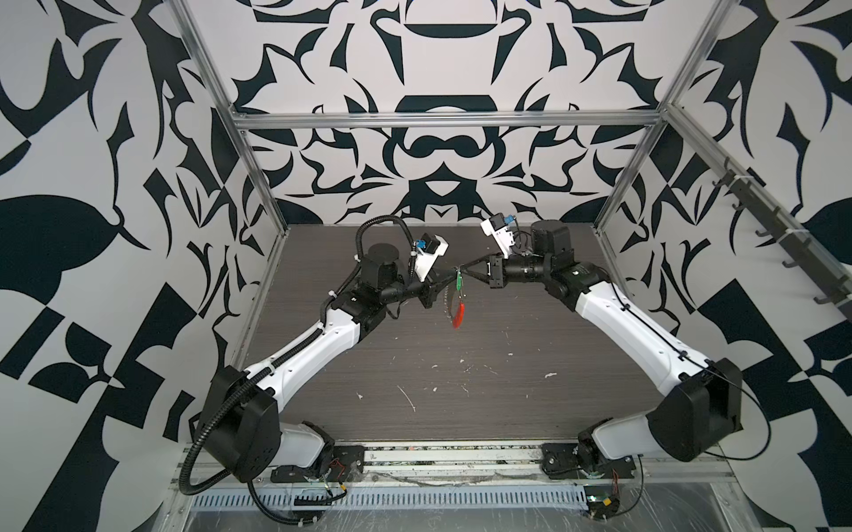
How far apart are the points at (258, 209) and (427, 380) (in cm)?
79.7
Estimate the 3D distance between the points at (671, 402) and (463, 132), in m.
0.841
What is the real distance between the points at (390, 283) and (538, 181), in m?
0.759
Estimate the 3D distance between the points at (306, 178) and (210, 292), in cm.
46.8
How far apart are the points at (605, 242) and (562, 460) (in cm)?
81.6
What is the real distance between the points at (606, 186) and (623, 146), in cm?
15.6
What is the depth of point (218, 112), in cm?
92.0
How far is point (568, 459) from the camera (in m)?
0.753
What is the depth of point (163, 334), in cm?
76.5
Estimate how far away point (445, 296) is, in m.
0.906
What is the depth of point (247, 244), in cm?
107.6
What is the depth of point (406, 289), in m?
0.665
